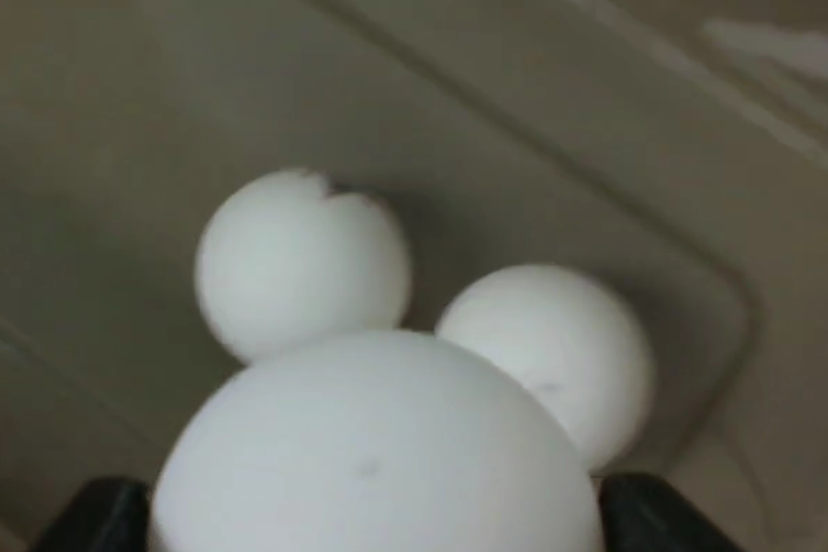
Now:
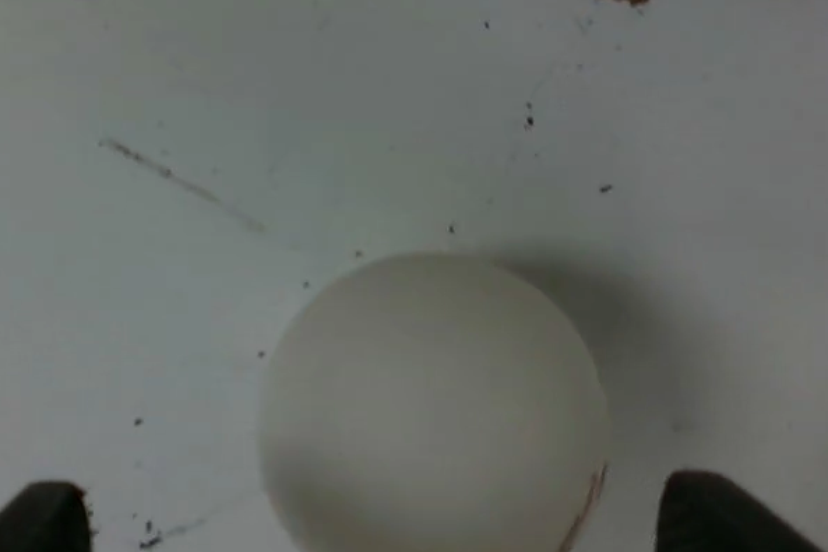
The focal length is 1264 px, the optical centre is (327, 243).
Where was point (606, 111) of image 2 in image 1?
out of view
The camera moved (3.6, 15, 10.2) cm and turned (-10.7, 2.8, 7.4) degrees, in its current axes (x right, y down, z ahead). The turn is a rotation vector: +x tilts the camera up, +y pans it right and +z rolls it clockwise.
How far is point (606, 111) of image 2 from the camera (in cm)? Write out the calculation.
Match in image 1: out of view, so can't triangulate
Estimated depth ≈ 16.4 cm
